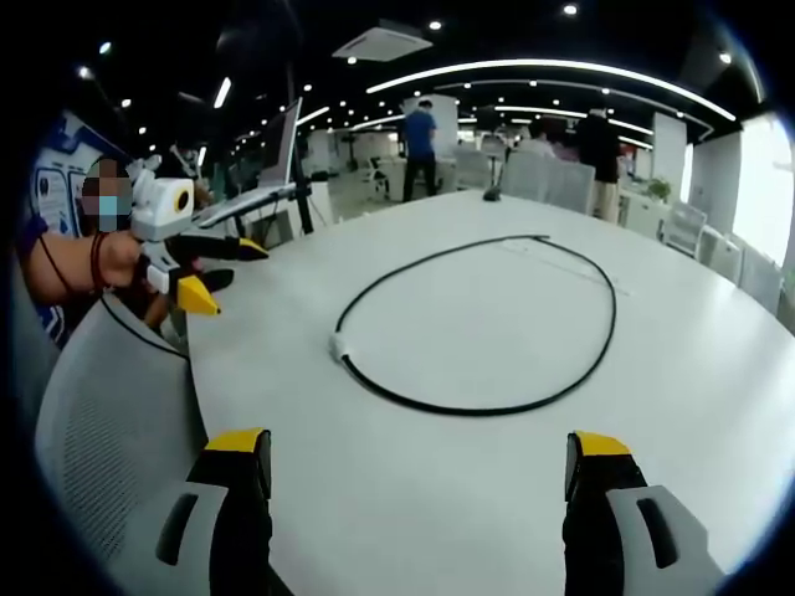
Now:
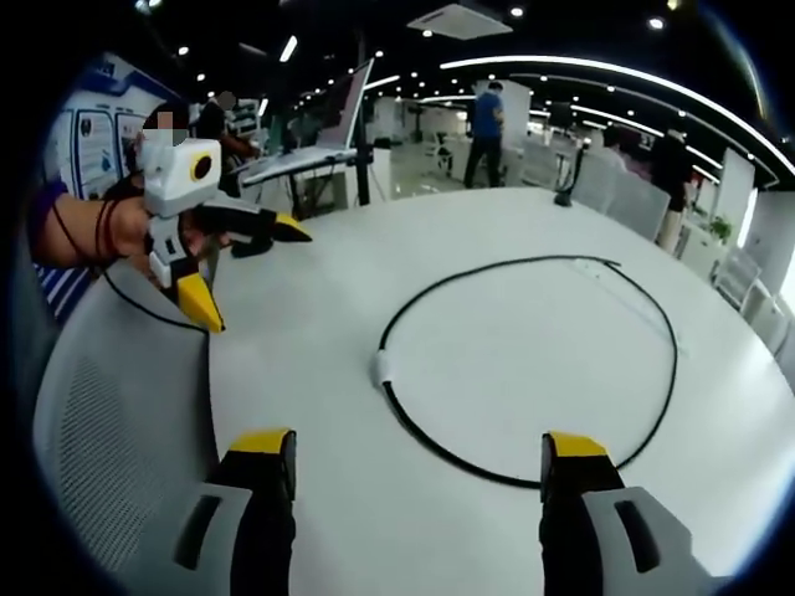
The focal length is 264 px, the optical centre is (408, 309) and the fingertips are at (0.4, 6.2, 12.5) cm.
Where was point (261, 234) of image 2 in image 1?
[228, 256]
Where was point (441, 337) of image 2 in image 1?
[388, 315]
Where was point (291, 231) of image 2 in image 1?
[252, 251]
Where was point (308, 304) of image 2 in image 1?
[272, 316]
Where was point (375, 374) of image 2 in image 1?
[334, 353]
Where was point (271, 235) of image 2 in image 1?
[236, 256]
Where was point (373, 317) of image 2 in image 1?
[328, 312]
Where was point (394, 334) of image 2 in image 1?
[348, 320]
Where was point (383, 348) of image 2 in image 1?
[339, 331]
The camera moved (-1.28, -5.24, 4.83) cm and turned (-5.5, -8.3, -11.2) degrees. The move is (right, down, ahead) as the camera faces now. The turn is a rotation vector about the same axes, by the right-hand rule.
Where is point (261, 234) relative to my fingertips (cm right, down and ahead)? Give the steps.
Same point in image 1: (228, 256)
Lens distortion: too large to triangulate
Depth ≈ 24.1 cm
Right of the camera ≈ -15.6 cm
Down from the camera ≈ -8.0 cm
Offset = (right, down, depth) - fingertips = (-15.6, -8.0, 24.1) - (0.4, 6.2, 12.5) = (-16.0, -14.2, 11.6) cm
Would closing now pinch that exact spot? no
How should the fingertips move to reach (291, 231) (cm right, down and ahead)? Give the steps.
Same point in image 1: (252, 251)
Lens distortion: too large to triangulate
Depth ≈ 25.7 cm
Right of the camera ≈ -12.7 cm
Down from the camera ≈ -8.5 cm
Offset = (right, down, depth) - fingertips = (-12.7, -8.5, 25.7) - (0.4, 6.2, 12.5) = (-13.1, -14.7, 13.2) cm
Would closing now pinch that exact spot? no
